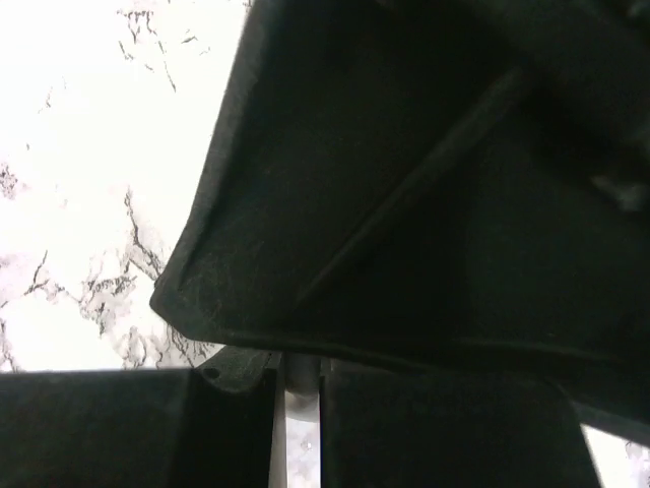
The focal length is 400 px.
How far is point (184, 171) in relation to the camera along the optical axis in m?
0.143

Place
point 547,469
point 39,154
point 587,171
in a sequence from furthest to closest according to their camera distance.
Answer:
point 39,154, point 587,171, point 547,469

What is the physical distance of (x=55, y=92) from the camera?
135 millimetres

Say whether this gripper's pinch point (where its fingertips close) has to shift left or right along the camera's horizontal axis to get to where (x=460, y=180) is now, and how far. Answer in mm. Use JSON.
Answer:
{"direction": "right", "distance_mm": 25}

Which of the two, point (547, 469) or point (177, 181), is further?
point (177, 181)

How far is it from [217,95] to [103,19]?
4.4 cm

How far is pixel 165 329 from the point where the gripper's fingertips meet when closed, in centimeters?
5.9

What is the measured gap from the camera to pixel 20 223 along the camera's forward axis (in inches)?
5.64

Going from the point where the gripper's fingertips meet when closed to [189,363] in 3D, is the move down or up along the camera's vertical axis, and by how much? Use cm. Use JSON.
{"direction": "down", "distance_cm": 2.7}

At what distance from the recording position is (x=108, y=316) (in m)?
0.152

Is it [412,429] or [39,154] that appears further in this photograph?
[39,154]

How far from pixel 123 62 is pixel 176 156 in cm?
3.5

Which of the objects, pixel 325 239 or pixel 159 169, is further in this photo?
pixel 159 169

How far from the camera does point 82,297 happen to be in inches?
5.91

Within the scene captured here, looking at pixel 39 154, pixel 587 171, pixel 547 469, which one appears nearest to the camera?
pixel 547 469

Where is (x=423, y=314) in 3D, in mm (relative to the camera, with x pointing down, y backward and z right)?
(11, -63, 15)

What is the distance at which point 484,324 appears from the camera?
61 millimetres

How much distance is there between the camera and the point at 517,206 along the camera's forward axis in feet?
0.184

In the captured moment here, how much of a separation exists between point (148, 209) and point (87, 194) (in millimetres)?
22

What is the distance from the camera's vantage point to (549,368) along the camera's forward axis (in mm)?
59

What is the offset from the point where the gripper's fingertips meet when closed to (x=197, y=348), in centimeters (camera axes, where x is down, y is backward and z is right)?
(2.1, -0.8, -4.5)

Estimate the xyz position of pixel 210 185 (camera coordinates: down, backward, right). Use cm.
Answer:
(-1.0, -6.5, -1.9)

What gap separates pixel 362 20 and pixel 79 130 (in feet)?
0.413

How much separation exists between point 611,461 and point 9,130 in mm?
281

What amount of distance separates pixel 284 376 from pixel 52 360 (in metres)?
0.131

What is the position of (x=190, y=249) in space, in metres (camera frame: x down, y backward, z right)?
(0.001, -0.072, -0.025)

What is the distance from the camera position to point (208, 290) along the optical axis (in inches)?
2.91
